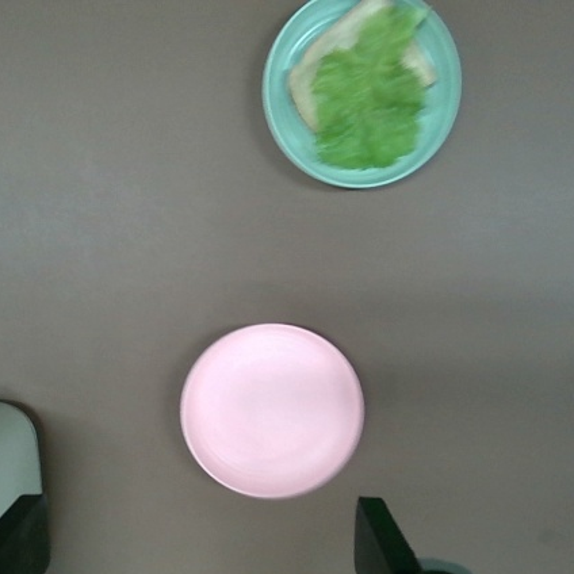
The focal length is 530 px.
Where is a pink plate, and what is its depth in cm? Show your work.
Location: (271, 395)
Edge pixels: (182, 410), (363, 410)
Size in the image = 363 − 182 = 181 px
True size ≈ 20.2 cm
Distance = focal length × true size ÷ size in the image = 530 × 20.2 ÷ 181 = 59.1 cm
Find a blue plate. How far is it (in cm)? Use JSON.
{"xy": [433, 122], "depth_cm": 53.6}
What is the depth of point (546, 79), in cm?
54.8
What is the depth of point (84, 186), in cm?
56.5
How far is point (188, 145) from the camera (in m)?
0.56
